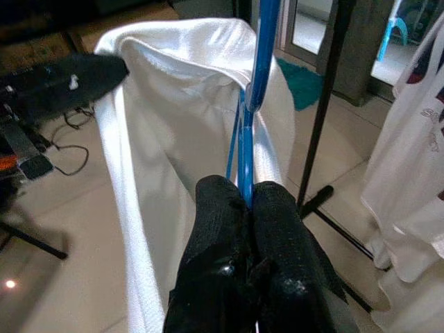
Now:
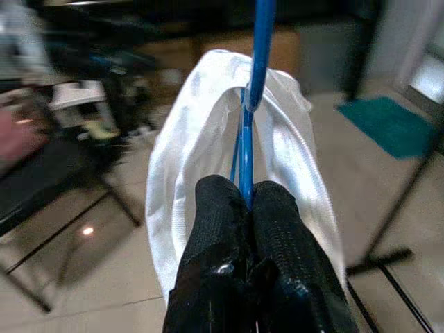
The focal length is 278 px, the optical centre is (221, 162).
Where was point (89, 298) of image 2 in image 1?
out of view
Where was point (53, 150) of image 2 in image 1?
out of view
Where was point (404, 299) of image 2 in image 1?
[338, 230]
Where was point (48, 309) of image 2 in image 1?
out of view
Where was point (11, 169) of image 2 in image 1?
out of view
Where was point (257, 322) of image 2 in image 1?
on the gripper
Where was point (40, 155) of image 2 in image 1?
out of view
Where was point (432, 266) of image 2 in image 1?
[350, 195]
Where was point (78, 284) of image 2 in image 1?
out of view
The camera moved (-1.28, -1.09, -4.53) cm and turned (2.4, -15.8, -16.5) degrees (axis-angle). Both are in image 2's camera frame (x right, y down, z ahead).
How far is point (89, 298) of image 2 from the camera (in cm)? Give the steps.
Match in image 1: out of view, so can't triangulate
Estimated depth ~ 93.1 cm
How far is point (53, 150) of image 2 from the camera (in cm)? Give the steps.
Match in image 1: out of view, so can't triangulate
Estimated depth ~ 91.8 cm
